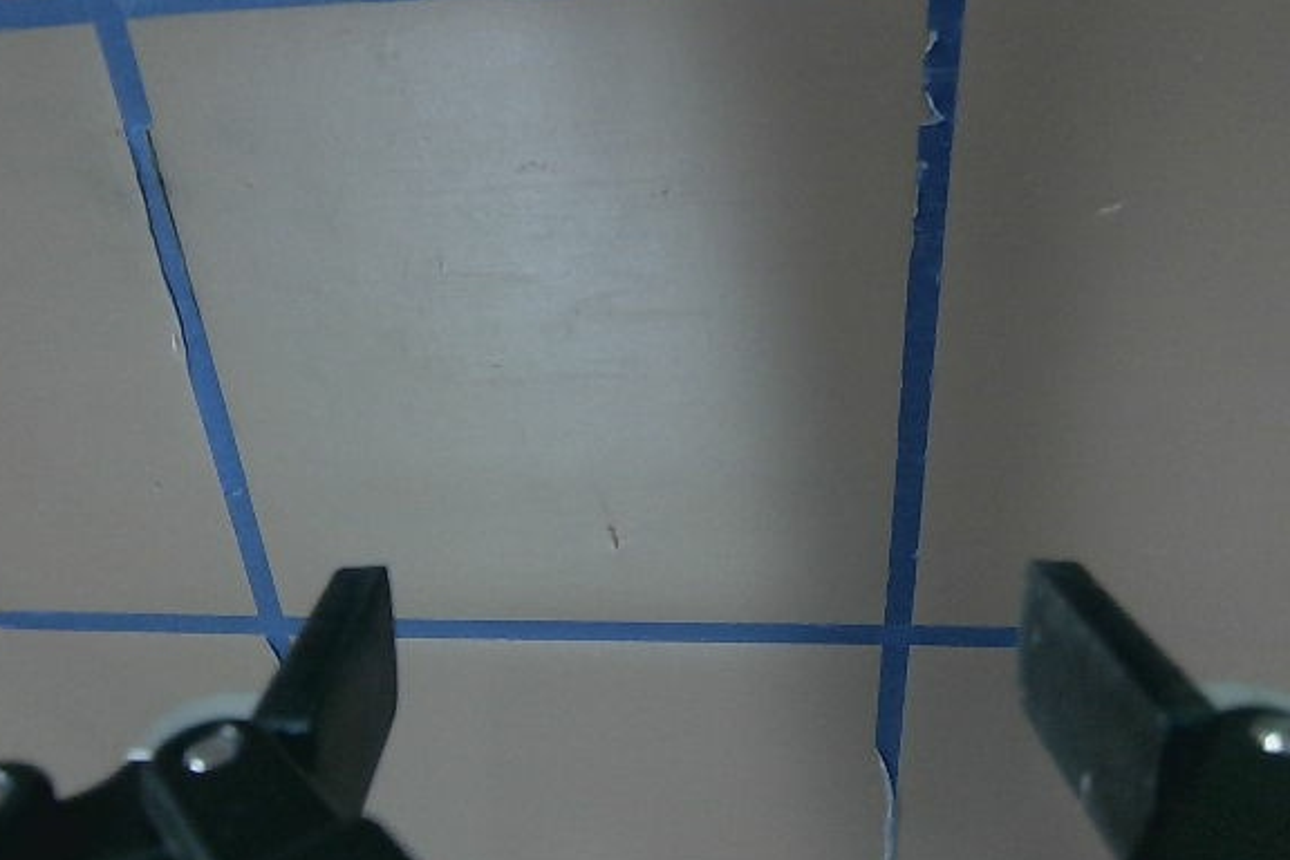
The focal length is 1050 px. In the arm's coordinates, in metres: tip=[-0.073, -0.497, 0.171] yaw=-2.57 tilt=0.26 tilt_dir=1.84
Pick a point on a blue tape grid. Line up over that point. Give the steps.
Blue tape grid: at (914, 359)
Spot straight below the gripper: (723, 209)
Error right in the picture ≈ 0.061 m
Error up in the picture ≈ -0.050 m
Picture right, in the arm's axes = (cos(yaw), sin(yaw)) = (cos(-2.57), sin(-2.57)) = (-0.841, -0.541)
Picture up, in the arm's axes = (-sin(yaw), cos(yaw)) = (0.541, -0.841)
Move = error right × picture right + error up × picture up = 0.061 × (-0.841, -0.541) + (-0.050) × (0.541, -0.841) = (-0.078, 0.009) m
Goal = tip + move = (-0.073, -0.497) + (-0.078, 0.009) = (-0.151, -0.488) m
Distance to move = √((-0.078)² + 0.009²) = 0.079 m
Lined up before moving (within 0.02 m)? 0.079 ≥ 0.02, so no
